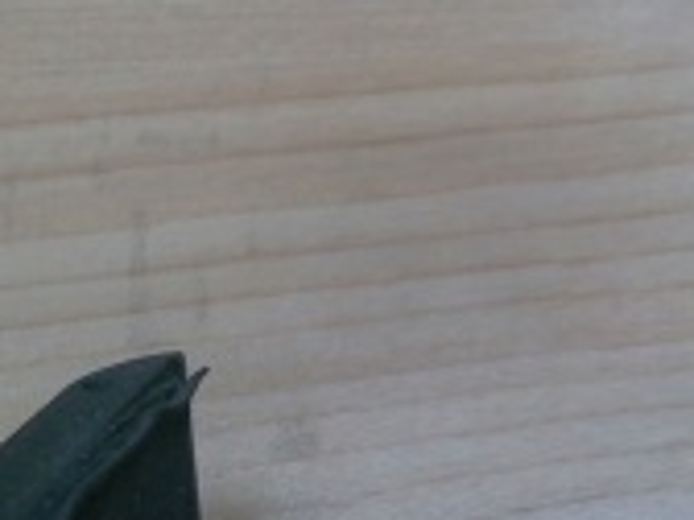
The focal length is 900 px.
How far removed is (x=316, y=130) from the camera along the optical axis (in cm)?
15.1

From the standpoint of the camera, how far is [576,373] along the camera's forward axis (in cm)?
12.5

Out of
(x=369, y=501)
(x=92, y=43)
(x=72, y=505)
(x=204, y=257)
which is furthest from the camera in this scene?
(x=92, y=43)

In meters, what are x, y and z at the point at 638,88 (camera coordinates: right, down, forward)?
(0.050, -0.030, 0.154)

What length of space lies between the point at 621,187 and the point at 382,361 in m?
0.05

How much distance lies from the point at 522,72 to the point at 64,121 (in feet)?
0.25

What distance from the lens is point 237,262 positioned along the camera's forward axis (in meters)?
0.14

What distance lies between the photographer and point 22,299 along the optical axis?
0.442ft

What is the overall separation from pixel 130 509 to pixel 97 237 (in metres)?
0.07

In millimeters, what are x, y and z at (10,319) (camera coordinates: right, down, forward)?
(-47, 9, 133)

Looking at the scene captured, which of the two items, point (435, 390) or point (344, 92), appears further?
point (344, 92)

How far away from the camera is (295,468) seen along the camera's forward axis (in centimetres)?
11.9

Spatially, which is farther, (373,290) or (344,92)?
(344,92)

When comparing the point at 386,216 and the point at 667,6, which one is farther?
the point at 667,6

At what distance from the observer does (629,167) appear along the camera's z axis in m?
0.14

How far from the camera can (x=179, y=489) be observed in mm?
86

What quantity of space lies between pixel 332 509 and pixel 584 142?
0.242 feet

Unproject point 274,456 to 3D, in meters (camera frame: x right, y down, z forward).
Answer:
(-0.009, 0.026, 0.120)

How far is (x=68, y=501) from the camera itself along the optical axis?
0.07 meters

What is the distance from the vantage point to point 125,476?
0.08m

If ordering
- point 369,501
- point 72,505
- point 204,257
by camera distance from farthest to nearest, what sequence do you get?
point 204,257
point 369,501
point 72,505

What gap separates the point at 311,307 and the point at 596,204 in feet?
0.16

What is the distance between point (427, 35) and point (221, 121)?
0.04 metres
